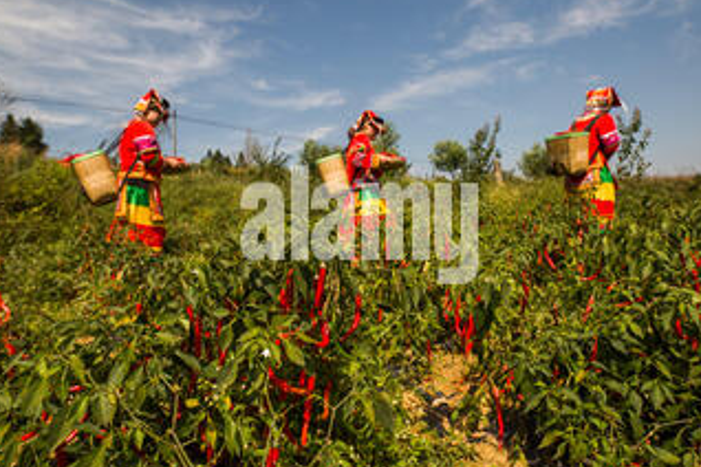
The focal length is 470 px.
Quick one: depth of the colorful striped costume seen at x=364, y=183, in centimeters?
approx. 381.4 centimeters
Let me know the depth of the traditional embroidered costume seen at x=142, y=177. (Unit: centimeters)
approx. 370.4 centimeters
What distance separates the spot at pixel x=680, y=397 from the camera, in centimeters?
approx. 173.6 centimeters
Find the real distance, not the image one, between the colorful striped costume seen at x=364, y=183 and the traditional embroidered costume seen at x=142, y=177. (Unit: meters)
approx. 1.761 meters
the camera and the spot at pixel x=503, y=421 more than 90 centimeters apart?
yes
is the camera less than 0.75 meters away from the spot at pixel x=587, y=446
no
